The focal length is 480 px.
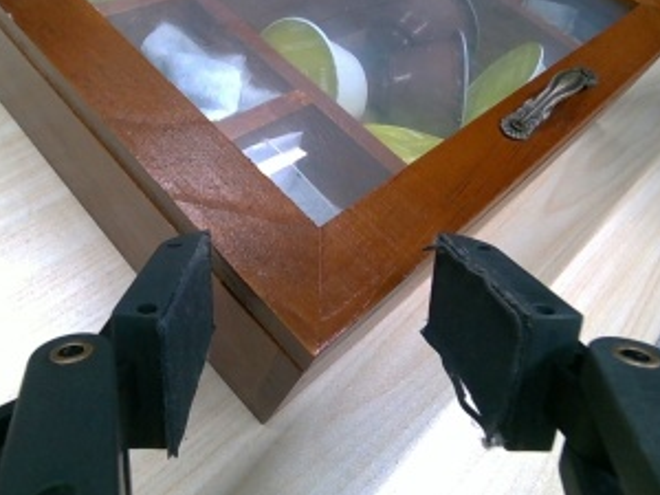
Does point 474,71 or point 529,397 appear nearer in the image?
point 529,397

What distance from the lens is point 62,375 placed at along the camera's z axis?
0.059m

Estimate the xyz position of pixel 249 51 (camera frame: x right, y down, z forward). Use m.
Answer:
(-0.027, -0.065, 0.155)

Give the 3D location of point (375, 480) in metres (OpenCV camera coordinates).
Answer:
(0.013, 0.068, 0.141)

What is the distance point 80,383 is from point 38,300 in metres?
0.104

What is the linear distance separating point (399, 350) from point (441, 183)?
0.223ft

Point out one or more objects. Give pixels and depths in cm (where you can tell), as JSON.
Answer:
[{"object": "glass lid", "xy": [346, 73]}, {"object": "small metal handle", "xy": [551, 97], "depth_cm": 16.6}]

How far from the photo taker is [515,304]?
0.253 feet

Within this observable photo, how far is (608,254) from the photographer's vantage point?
22.8 centimetres

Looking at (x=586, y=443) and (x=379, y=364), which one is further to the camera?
(x=379, y=364)

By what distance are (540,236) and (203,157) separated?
171 millimetres

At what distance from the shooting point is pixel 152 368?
0.068m

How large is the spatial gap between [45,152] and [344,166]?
0.379 ft

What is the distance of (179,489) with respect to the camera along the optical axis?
12.5cm

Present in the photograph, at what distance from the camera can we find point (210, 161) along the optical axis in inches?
3.95

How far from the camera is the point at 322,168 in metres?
0.126

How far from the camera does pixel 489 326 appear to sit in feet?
0.270

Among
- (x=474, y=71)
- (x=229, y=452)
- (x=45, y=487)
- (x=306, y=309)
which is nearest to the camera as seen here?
(x=45, y=487)
